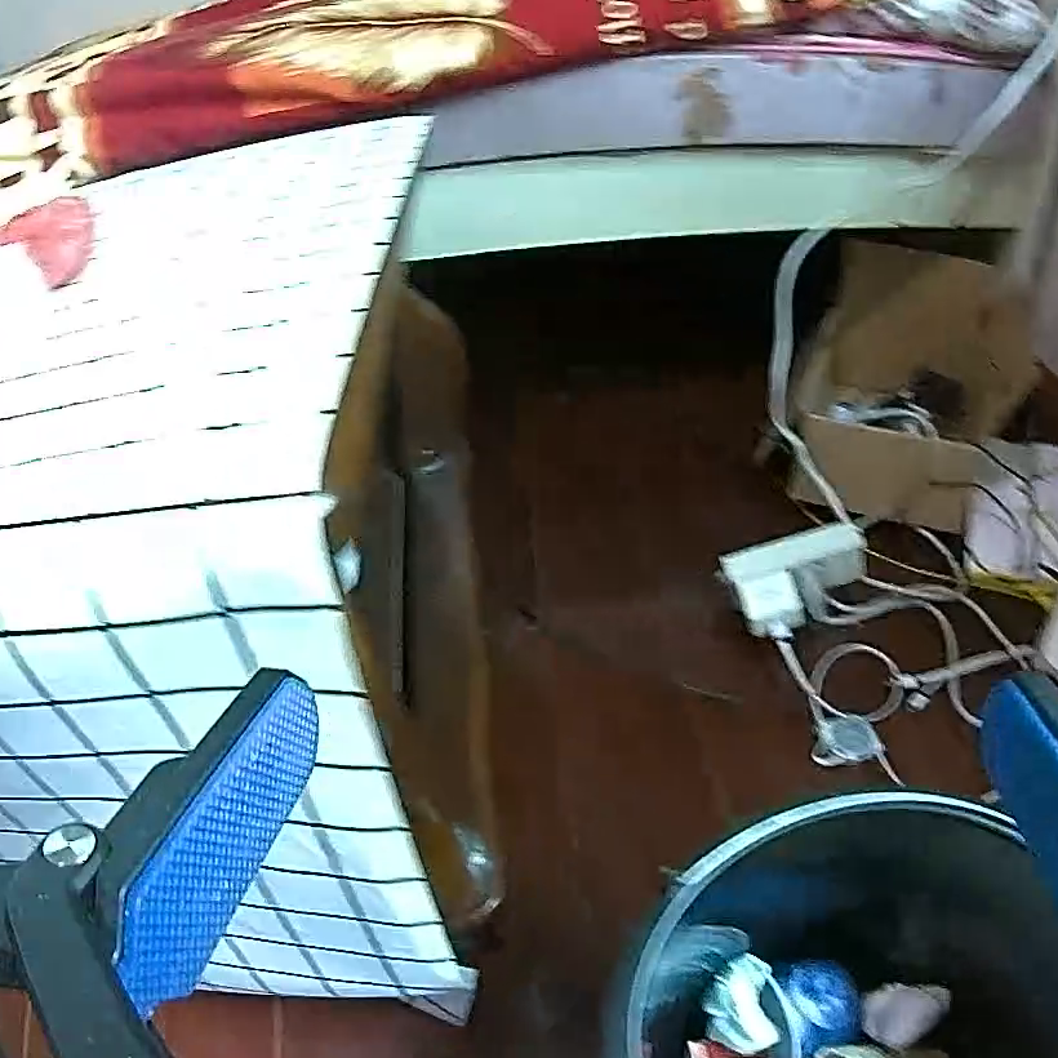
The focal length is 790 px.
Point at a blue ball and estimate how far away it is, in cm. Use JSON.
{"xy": [822, 990], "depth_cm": 39.5}
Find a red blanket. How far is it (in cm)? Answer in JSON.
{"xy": [409, 35], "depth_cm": 63.8}
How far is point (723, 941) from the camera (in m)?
0.383
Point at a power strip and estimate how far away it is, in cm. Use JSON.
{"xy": [790, 570], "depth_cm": 72.4}
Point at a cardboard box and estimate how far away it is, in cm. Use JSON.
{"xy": [912, 383], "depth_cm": 98.8}
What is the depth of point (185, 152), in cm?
61.7
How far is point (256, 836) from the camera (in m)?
0.086
